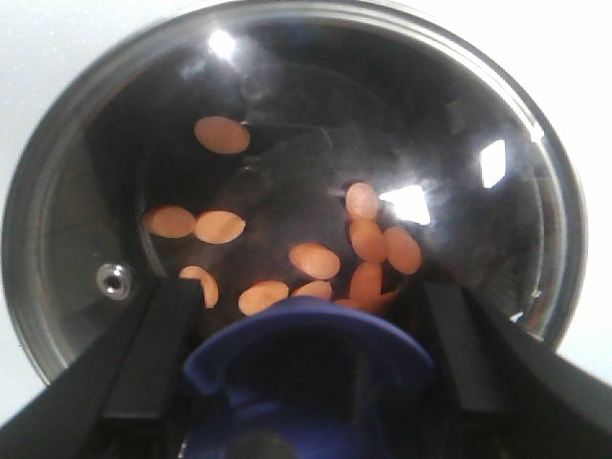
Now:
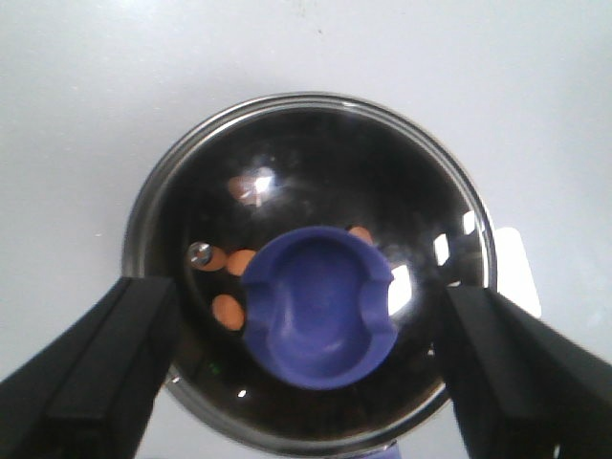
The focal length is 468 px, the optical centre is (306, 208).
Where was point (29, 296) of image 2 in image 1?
out of view
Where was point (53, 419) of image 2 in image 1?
on the gripper
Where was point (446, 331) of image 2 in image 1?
on the gripper
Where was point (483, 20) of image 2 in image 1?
out of view
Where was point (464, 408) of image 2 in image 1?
on the gripper
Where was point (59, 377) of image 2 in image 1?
on the gripper
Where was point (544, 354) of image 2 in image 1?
on the gripper
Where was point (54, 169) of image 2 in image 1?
out of view
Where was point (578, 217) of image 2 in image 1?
out of view
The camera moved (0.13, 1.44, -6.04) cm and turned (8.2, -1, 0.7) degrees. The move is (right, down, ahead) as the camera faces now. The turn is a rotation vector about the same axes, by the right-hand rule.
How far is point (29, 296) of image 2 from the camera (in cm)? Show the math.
In image 1: out of view, so can't triangulate
Depth ≈ 30.0 cm
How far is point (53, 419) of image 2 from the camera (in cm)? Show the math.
In image 1: it moves with the camera, so can't triangulate
Depth ≈ 6.8 cm
